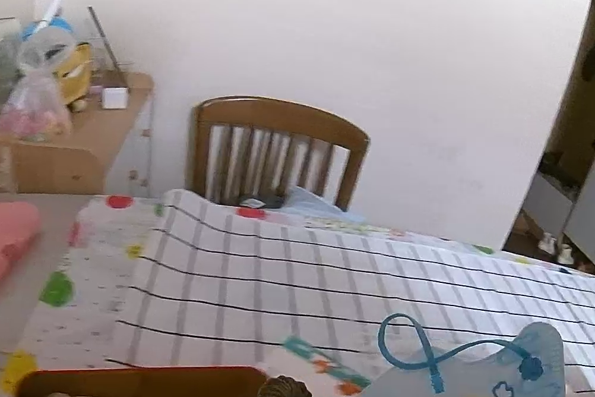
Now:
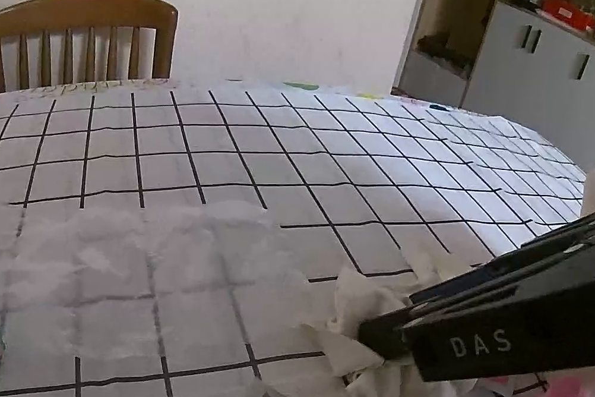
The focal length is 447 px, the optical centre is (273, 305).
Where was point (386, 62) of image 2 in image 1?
[515, 194]
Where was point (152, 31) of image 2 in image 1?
[345, 151]
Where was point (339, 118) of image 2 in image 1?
[509, 283]
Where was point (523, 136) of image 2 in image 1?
out of view
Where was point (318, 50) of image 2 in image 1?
[463, 180]
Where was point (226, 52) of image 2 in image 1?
[392, 172]
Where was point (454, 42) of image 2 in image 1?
[565, 162]
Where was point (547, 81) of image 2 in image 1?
out of view
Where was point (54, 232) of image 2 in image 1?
[388, 346]
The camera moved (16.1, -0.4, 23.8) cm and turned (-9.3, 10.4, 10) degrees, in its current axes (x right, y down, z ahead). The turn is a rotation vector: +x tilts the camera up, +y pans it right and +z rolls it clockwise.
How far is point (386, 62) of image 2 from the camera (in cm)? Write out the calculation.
In image 1: (515, 194)
Lens distortion: too large to triangulate
Estimated depth ≈ 117.2 cm
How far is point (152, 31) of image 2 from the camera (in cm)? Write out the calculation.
In image 1: (345, 151)
Lens distortion: too large to triangulate
Estimated depth ≈ 80.6 cm
